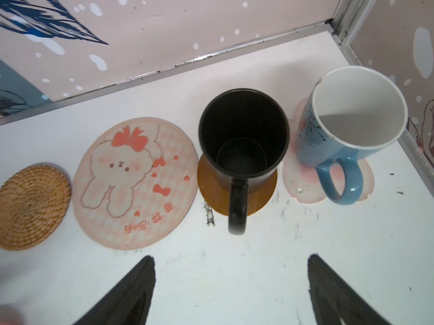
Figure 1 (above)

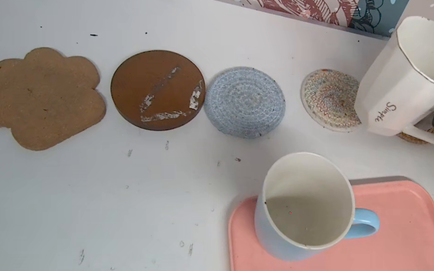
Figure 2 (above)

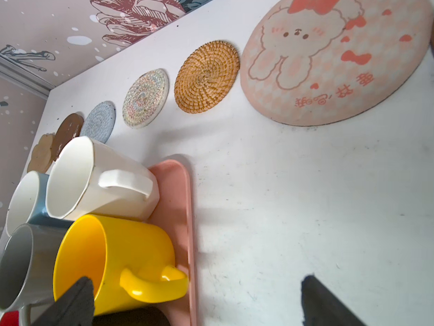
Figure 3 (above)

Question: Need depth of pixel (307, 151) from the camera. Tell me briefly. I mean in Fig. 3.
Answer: Roughly 23.6 cm from the viewpoint.

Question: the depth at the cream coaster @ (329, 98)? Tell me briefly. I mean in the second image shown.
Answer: 43.3 cm.

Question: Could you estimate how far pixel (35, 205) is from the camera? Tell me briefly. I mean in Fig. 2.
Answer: Close to 36.0 cm.

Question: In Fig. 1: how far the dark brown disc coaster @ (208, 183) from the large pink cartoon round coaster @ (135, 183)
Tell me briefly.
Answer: Best guess: 10.5 cm.

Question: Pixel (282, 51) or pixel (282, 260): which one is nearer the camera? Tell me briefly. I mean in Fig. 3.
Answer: Pixel (282, 260) is closest.

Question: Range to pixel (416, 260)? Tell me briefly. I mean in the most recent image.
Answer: Somewhere near 17.8 cm.

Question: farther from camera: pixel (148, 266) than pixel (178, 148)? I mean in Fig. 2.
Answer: No

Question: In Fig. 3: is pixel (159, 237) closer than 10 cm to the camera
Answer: No

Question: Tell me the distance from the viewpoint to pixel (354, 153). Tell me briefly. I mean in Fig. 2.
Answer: Pixel (354, 153) sits about 40.1 cm away.

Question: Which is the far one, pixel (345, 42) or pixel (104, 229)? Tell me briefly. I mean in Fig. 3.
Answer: Probably pixel (345, 42).

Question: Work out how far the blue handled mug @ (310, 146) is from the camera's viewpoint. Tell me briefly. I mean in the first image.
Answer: Depth: 18.7 cm.

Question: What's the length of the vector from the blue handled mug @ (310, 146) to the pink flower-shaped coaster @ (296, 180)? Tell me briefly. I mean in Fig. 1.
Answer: It's about 7.0 cm.

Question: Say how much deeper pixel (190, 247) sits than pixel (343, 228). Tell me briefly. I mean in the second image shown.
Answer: 8.9 cm more distance.

